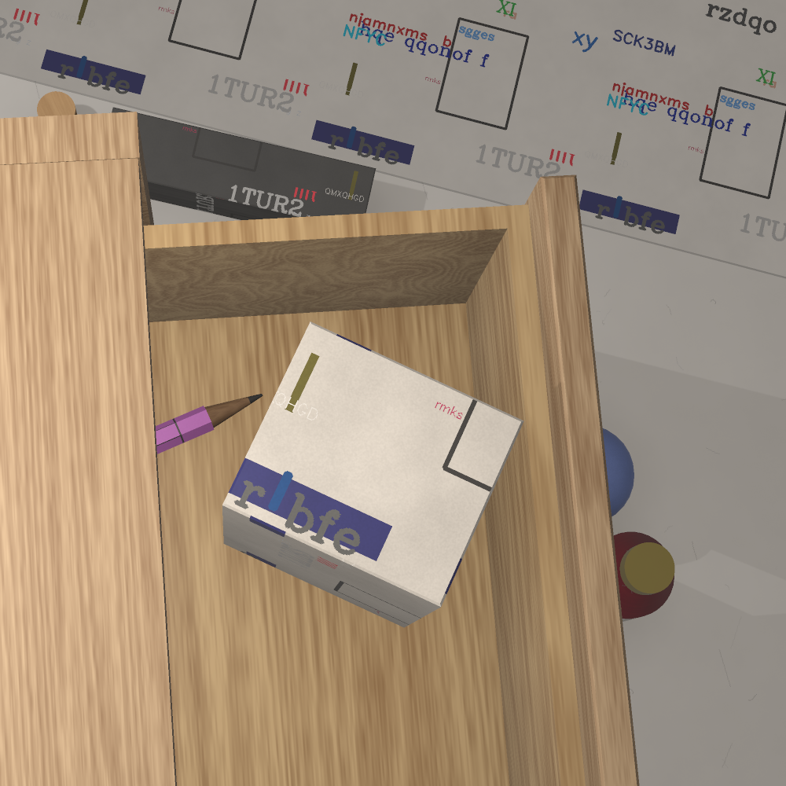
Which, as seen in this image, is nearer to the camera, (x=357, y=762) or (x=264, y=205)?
(x=357, y=762)

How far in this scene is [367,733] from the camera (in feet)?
2.256

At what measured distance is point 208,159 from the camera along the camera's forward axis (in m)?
1.189

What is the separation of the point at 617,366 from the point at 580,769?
26.39 inches

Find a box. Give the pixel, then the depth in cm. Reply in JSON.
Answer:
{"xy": [246, 174], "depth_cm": 118.9}

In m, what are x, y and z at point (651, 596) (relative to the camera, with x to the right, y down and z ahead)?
(0.155, 0.122, 1.074)

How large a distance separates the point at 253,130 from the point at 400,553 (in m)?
1.617

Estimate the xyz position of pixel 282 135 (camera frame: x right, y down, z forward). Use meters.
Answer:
(-0.132, -0.307, 2.144)

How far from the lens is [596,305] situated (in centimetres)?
123.8

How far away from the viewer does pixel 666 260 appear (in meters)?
1.248

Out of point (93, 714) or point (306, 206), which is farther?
point (306, 206)

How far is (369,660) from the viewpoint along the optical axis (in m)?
0.693

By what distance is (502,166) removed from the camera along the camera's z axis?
7.090ft

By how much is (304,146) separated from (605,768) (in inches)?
64.88

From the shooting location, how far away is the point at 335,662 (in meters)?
0.692

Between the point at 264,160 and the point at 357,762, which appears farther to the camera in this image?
the point at 264,160

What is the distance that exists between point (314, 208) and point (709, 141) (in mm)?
1107

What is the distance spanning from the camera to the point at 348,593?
66.5 centimetres
